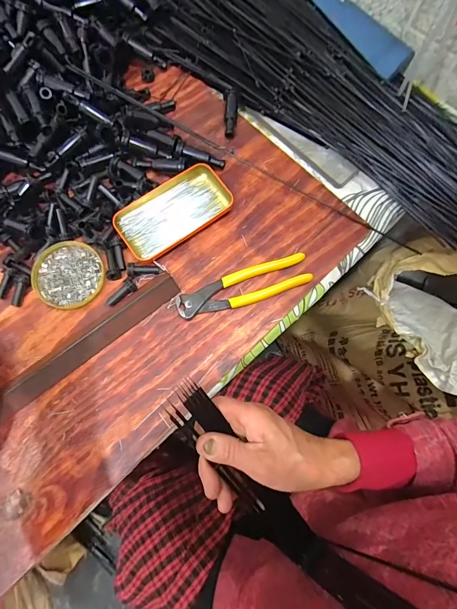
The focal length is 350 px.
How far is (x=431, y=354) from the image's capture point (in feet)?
1.62

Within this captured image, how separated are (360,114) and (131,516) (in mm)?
699

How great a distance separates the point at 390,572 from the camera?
25.1cm

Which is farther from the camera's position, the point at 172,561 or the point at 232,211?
the point at 172,561

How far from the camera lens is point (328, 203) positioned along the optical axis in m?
0.46

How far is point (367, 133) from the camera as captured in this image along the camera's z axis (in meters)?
0.47

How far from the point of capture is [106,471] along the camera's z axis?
37.8 centimetres

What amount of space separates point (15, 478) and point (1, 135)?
1.334 ft

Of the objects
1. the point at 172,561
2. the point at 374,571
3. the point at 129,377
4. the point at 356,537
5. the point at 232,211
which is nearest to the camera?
the point at 374,571

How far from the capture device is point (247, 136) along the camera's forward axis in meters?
0.49

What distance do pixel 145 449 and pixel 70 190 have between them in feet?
1.11

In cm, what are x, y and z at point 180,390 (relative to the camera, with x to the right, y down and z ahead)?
(-4.3, 7.8, 31.5)

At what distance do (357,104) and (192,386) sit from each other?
17.06 inches

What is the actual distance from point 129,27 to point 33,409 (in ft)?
1.80

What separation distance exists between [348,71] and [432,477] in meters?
0.50

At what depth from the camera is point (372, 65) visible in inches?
18.57

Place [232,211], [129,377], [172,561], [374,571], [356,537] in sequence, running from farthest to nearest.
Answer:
1. [172,561]
2. [232,211]
3. [129,377]
4. [356,537]
5. [374,571]

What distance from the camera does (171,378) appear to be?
40.1 centimetres

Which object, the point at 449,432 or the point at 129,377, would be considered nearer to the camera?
the point at 449,432

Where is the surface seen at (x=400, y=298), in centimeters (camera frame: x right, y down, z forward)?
(30.9, -1.1, 62.5)

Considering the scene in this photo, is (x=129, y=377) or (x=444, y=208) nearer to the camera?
(x=129, y=377)

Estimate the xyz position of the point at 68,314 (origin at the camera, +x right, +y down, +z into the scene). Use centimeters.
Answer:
(-19.3, 1.2, 42.1)

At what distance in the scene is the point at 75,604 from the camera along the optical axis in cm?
100.9
